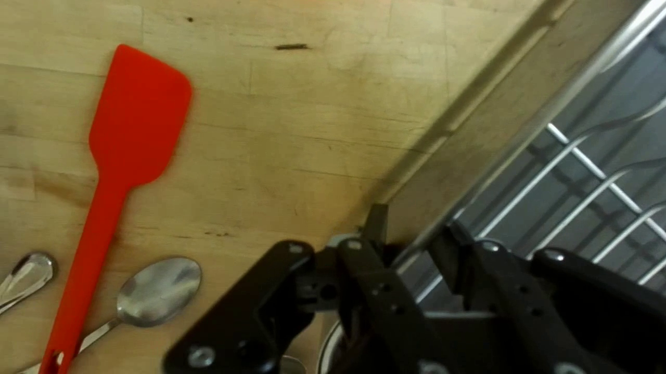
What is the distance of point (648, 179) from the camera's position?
0.231 meters

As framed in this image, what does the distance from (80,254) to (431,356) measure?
27.8 cm

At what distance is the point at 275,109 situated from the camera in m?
0.254

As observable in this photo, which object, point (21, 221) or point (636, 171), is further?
point (21, 221)

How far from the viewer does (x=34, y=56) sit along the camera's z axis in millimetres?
248

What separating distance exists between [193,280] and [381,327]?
0.757 ft

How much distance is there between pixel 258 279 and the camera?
0.352ft

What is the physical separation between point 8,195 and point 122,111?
106mm

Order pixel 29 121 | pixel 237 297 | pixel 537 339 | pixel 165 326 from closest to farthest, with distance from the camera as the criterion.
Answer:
pixel 537 339, pixel 237 297, pixel 29 121, pixel 165 326

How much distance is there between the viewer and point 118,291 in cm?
28.3

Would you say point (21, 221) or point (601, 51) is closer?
point (601, 51)

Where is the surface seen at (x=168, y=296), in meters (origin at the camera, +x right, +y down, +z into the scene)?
(-0.123, 0.079, 0.281)

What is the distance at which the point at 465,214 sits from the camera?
22.9 cm

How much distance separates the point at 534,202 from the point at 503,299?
15.8 cm

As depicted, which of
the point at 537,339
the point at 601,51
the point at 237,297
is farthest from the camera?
the point at 601,51

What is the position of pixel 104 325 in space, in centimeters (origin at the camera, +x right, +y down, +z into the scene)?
(-17.3, 10.3, 28.6)

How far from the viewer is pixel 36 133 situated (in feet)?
0.850

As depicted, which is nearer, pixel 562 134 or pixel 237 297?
pixel 237 297

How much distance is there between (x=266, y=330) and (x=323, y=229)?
6.90 inches

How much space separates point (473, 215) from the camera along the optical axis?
0.756 ft

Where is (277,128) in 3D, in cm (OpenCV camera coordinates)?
(-3.9, -4.0, 25.7)

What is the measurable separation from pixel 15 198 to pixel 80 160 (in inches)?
2.23

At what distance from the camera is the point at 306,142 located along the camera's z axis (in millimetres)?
259
